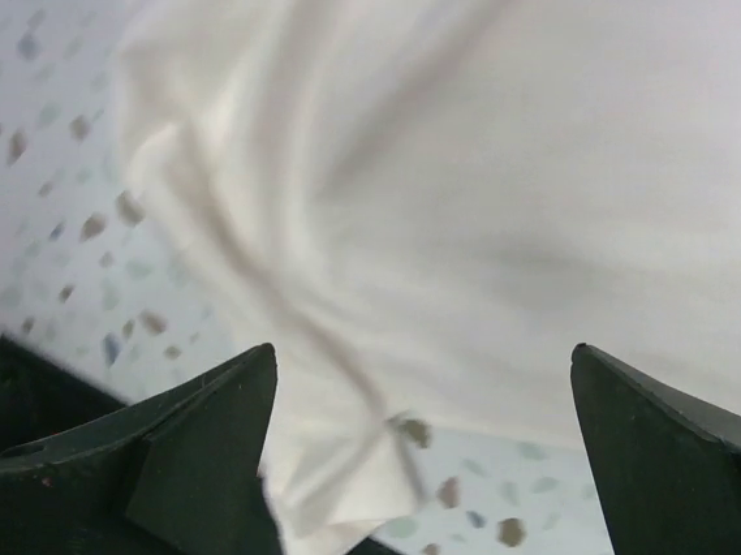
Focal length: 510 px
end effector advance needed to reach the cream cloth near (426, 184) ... 12.9 centimeters
